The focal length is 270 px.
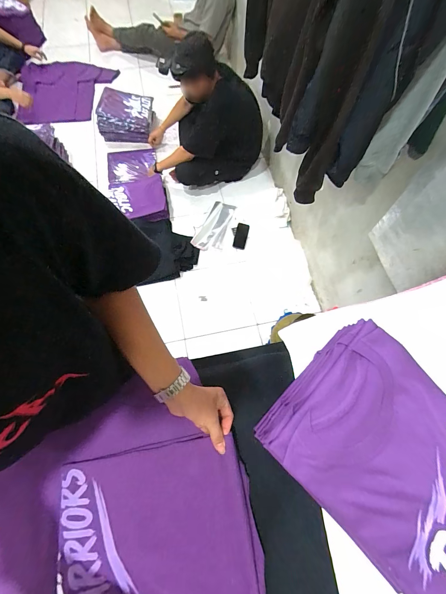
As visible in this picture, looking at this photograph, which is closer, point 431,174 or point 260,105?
point 431,174

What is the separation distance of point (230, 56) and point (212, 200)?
1193mm

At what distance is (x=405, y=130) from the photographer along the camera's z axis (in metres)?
0.679

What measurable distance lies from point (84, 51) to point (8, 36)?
0.466 m

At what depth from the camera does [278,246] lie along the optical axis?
5.372 ft

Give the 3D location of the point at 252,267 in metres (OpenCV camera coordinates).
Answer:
(0.172, -0.172, 1.600)

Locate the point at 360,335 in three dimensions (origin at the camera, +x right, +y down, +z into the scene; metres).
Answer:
(0.237, 0.067, 0.473)

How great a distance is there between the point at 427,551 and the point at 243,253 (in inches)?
54.43

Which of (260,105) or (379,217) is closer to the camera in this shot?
(379,217)

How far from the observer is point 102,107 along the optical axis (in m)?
1.588

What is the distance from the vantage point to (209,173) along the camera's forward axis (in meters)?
1.622

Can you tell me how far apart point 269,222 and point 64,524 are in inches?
61.59

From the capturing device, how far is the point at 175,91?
6.145ft

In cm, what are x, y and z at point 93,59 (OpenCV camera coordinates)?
(-95.1, -174.3, 200.4)

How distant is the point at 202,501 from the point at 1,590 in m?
0.337

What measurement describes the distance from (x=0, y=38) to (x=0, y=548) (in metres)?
2.694

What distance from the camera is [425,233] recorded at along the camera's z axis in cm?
80.9

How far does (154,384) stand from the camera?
1.481 feet

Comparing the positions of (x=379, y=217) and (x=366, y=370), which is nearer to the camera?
(x=366, y=370)

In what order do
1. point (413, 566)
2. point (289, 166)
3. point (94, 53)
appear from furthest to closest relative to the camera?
point (94, 53)
point (289, 166)
point (413, 566)

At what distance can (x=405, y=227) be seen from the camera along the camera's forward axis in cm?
86.6

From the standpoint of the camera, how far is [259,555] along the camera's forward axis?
45.9 centimetres

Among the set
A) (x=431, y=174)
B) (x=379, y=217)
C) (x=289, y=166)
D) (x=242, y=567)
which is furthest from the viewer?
(x=289, y=166)
